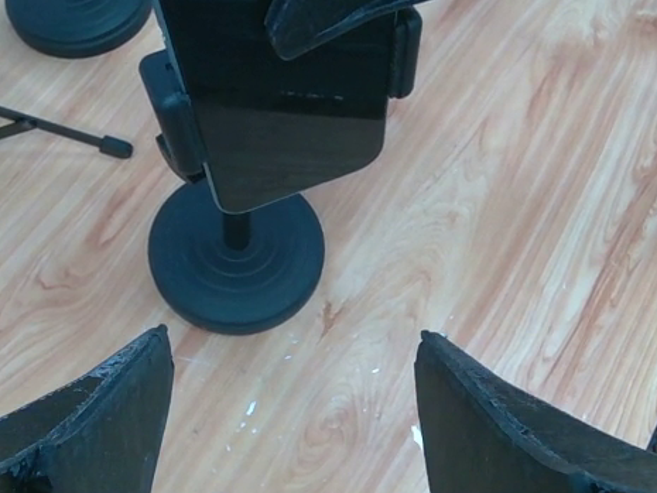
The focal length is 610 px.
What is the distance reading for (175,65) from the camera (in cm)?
17.6

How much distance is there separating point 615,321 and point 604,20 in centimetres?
24.9

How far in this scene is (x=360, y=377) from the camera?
375 mm

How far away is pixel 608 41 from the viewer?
1.608 ft

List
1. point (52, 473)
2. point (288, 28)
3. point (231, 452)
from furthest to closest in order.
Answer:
point (231, 452) → point (288, 28) → point (52, 473)

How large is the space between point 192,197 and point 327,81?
0.704ft

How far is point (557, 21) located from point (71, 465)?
511 mm

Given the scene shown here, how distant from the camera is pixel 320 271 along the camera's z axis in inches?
15.40

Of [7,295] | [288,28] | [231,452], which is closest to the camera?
[288,28]

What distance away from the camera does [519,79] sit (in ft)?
1.544

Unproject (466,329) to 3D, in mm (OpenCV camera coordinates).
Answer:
(87, 53, 391)

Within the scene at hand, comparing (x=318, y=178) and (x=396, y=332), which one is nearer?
(x=318, y=178)

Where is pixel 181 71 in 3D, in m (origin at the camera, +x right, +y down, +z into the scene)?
(-0.042, -0.050, 0.175)

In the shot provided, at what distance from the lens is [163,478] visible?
0.344 metres

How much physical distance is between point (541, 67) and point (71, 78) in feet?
1.162

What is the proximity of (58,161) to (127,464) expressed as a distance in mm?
365

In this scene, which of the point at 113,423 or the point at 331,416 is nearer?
the point at 113,423

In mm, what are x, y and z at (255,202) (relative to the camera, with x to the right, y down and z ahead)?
(-29, -17, 235)

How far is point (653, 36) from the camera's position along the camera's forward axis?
494 mm

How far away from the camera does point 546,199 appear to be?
431 millimetres

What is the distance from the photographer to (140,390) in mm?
114

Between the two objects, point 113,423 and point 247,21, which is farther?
point 247,21

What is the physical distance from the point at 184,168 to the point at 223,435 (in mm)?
206
